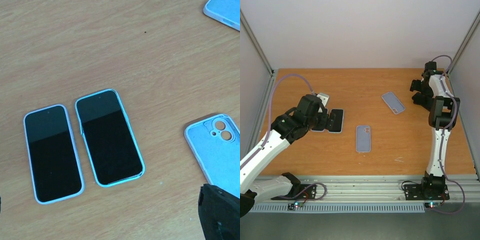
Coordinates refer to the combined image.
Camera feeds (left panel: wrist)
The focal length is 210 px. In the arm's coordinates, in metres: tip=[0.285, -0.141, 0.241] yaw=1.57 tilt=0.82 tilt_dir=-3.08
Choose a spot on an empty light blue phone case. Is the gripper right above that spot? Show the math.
Empty light blue phone case: at (230, 160)
Where the gripper would land: (110, 201)
Gap right in the picture ≈ 0.180 m
Gap up in the picture ≈ 0.058 m
Picture right, in the arm's axes = (cos(yaw), sin(yaw)) = (cos(1.57), sin(1.57)) = (0.001, 1.000)
Picture up, in the arm's axes = (-sin(yaw), cos(yaw)) = (-1.000, 0.001)
Move = gap right × picture right + gap up × picture up = 0.180 × (0.001, 1.000) + 0.058 × (-1.000, 0.001) = (-0.058, 0.180) m
New position = tip + move = (0.285, -0.141) + (-0.058, 0.180) = (0.227, 0.039) m
Length of the move = √((-0.058)² + 0.180²) = 0.189 m
Lined up (within 0.02 m)? 0.189 ≥ 0.02, so no
